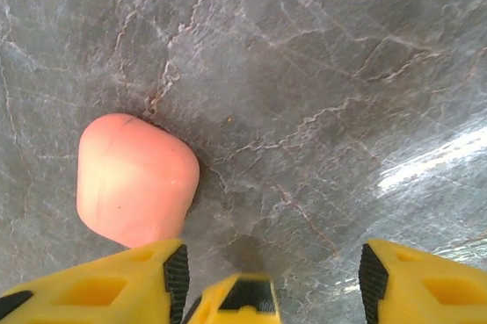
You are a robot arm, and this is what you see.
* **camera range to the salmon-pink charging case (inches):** 4.7
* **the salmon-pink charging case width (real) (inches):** 1.7
